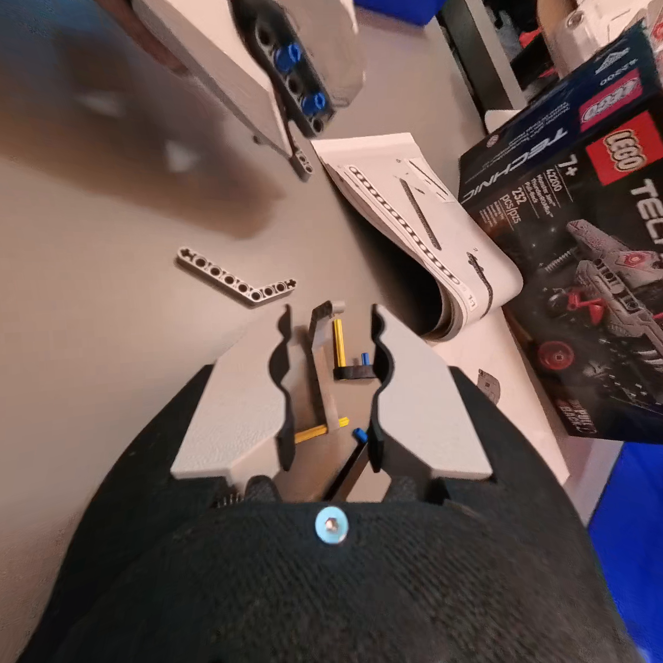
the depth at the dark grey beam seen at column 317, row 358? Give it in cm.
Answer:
Close to 16.7 cm.
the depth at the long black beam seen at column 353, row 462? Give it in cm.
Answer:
Close to 17.1 cm.
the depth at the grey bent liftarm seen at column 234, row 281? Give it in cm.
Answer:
Close to 15.0 cm.
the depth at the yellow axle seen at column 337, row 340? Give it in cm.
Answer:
Close to 17.8 cm.
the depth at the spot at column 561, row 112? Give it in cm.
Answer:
Close to 21.5 cm.
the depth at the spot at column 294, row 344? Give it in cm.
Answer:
Close to 16.8 cm.
